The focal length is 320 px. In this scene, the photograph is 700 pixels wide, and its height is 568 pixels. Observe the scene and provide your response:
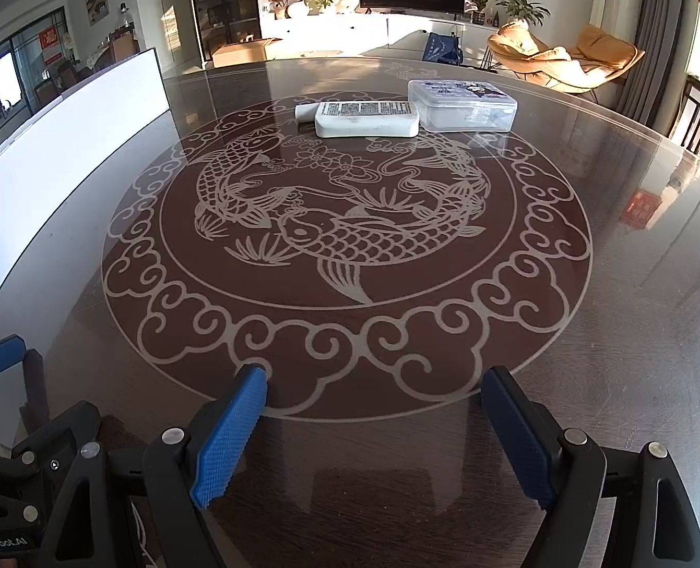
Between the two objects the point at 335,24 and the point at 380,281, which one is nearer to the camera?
the point at 380,281

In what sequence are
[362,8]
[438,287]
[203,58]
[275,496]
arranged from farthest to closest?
[203,58] > [362,8] > [438,287] > [275,496]

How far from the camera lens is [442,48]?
6.244 feet

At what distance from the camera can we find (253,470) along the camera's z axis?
0.110 metres

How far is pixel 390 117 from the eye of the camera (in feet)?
0.798

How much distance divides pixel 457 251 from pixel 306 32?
10.110 ft

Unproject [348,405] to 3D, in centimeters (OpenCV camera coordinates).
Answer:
(-0.1, 5.0, 12.5)

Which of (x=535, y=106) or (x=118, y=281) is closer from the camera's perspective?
(x=118, y=281)

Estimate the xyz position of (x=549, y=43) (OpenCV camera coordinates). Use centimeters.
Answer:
(164.6, -205.3, 174.9)

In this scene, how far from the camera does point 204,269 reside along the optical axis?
0.175m

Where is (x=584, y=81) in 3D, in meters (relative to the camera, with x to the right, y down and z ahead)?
(1.293, -1.148, 1.173)

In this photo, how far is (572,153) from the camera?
0.808 ft

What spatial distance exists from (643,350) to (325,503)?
181mm

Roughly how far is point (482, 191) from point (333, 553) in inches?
8.85

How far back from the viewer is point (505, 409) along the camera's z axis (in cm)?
9.1

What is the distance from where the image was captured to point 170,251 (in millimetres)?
186

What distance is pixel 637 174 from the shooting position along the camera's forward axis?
229 mm

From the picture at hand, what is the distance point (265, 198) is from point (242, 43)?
10.507ft

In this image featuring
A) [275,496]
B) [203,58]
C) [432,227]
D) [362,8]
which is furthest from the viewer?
[203,58]

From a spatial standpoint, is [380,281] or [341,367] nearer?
[341,367]

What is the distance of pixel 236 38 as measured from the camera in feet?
8.089

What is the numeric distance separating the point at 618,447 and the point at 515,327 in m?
0.084

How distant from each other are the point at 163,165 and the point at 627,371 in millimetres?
393
